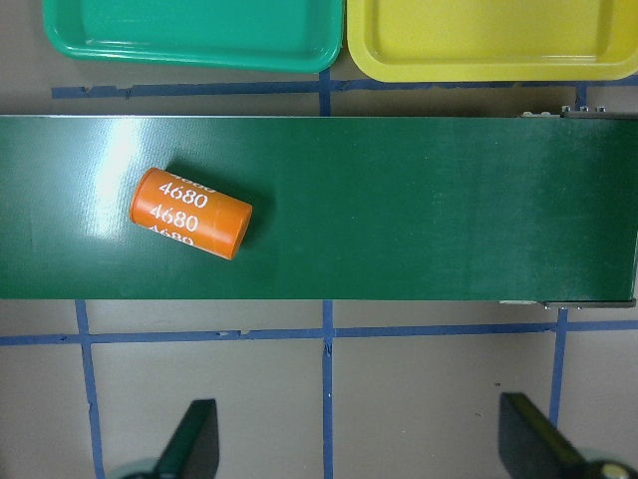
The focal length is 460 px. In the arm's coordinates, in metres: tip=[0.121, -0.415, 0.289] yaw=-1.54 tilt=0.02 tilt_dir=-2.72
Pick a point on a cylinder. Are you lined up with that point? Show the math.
Cylinder: pixel (177, 209)
Spot straight below the gripper: (334, 275)
Offset right in the image ≈ -0.116 m
Offset up in the image ≈ 0.060 m
Image right, in the arm's axes = (cos(yaw), sin(yaw)) = (cos(-1.54), sin(-1.54)) = (0.031, -1.000)
Image up, in the arm's axes = (-sin(yaw), cos(yaw)) = (1.000, 0.031)
Move = offset right · image right + offset up · image up = -0.116 · (0.031, -1.000) + 0.060 · (1.000, 0.031) = (0.056, 0.118) m
New position = tip + move = (0.121, -0.415) + (0.056, 0.118) = (0.177, -0.297) m
Distance to move = √(0.056² + 0.118²) = 0.131 m
Lined up (within 0.02 m)? 0.131 ≥ 0.02, so no
